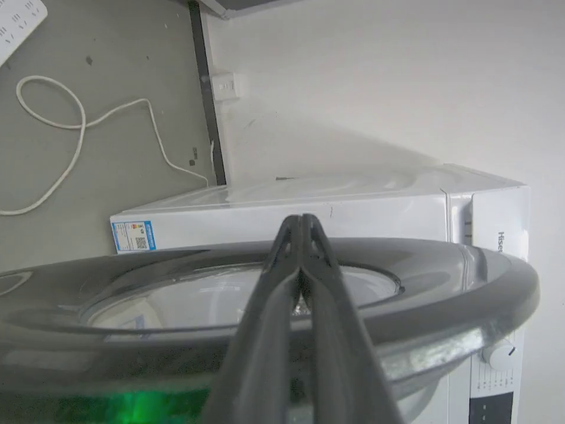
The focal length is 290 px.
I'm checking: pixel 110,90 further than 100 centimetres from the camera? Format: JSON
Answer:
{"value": false}
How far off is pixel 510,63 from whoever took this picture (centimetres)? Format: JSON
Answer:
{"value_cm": 85.7}
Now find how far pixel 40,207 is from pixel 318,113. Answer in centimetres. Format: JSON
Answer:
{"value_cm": 84.4}
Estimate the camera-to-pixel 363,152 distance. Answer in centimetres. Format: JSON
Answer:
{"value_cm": 102.4}
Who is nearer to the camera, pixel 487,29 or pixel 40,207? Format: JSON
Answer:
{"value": "pixel 40,207"}
